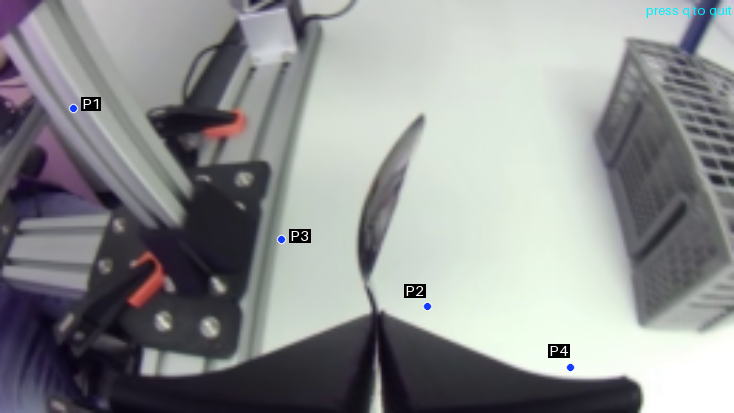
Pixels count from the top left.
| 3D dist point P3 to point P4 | 24.6 cm |
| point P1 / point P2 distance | 25.0 cm |
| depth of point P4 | 22.0 cm |
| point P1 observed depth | 12.9 cm |
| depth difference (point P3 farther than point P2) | 4.7 cm |
